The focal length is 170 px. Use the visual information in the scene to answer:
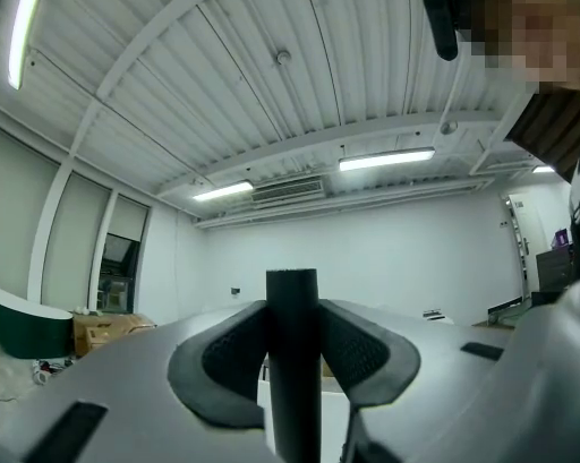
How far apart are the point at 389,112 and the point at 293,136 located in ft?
3.666

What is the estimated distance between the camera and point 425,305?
2.249m

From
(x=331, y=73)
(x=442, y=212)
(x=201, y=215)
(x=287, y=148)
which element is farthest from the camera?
(x=201, y=215)

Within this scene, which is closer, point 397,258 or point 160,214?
point 397,258

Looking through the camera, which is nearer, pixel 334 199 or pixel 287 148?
pixel 287 148

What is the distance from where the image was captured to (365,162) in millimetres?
1759

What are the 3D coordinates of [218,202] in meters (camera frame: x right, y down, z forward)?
(-1.501, -0.603, 3.353)

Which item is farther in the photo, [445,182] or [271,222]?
[271,222]

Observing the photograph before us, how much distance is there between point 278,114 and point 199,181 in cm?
170.5

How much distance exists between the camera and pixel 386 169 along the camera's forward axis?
2.395 meters

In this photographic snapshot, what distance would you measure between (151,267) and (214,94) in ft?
10.231

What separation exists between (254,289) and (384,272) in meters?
2.436

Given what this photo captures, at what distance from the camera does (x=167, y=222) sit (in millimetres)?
3120

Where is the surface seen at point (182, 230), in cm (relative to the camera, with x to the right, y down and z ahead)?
(-241.4, 0.0, 348.2)

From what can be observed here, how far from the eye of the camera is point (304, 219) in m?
3.330

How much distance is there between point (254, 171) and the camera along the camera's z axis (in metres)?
2.501

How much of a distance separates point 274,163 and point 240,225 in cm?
191.4

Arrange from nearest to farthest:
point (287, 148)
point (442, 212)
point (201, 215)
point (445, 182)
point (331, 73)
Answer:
1. point (331, 73)
2. point (287, 148)
3. point (445, 182)
4. point (442, 212)
5. point (201, 215)

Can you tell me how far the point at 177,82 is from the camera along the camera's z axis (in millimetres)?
1038

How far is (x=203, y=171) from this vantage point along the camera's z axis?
7.514 ft

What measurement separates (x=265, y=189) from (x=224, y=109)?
4.744 ft

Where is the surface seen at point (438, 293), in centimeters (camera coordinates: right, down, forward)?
(244.2, 106.9, 220.8)

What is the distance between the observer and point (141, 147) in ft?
5.652
